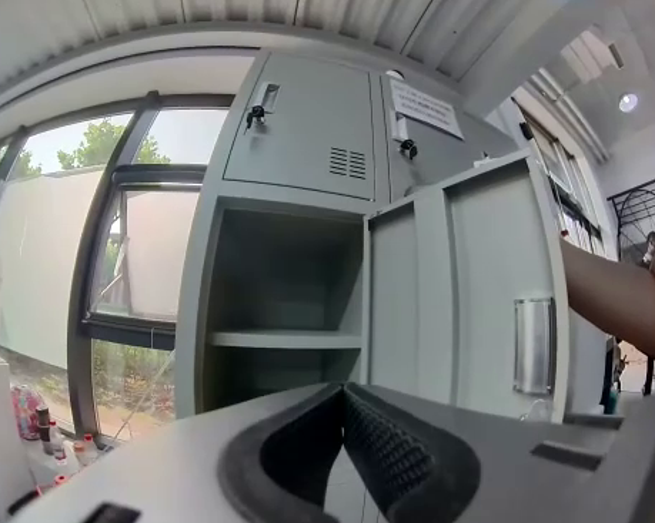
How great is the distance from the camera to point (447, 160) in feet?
1.498

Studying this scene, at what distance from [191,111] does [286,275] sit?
57.05 inches

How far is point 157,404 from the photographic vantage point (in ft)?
2.603

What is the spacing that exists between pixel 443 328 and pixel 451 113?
0.645 meters

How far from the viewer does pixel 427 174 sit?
42.6 centimetres

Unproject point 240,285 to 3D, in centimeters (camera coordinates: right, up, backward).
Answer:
(-26.8, -7.2, -63.8)

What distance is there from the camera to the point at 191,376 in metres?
0.243

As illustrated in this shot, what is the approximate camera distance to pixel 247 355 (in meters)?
0.600

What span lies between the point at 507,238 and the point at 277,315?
0.604m

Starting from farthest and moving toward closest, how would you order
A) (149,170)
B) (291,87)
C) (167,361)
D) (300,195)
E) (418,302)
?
(149,170), (167,361), (291,87), (300,195), (418,302)

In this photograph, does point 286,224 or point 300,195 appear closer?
point 300,195

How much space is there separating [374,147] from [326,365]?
58.5cm

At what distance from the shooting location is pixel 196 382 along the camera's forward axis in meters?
0.245

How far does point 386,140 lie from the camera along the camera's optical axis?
42.4 centimetres

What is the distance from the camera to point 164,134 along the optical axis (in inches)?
44.63

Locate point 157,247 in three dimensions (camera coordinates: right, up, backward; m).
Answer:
(-0.893, 0.091, -0.982)

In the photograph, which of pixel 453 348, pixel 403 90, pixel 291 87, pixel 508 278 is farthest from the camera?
pixel 403 90

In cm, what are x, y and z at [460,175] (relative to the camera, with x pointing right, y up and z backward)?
(16.0, 10.8, -23.1)

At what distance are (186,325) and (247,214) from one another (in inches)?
8.09

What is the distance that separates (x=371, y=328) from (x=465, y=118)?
0.694m

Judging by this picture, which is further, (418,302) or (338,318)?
(338,318)

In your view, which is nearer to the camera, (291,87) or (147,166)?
(291,87)

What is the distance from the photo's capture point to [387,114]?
0.447 metres
